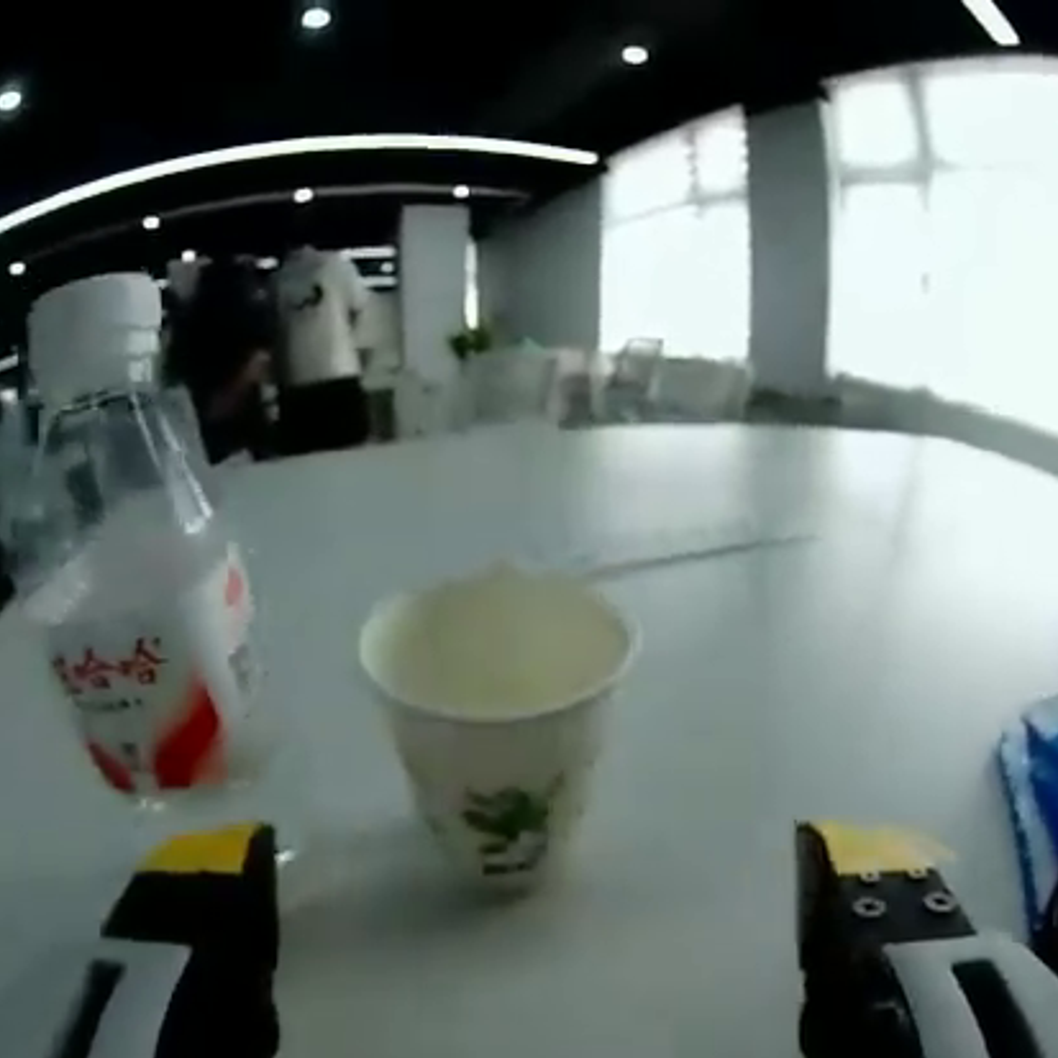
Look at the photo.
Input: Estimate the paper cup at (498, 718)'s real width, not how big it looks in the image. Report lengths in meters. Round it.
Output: Around 0.06 m, I'd say.
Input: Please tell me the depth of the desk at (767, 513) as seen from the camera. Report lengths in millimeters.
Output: About 503 mm from the camera.
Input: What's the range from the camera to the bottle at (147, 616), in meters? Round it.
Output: Looks like 0.09 m.
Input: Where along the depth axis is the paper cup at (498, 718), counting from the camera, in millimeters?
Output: Close to 111 mm.
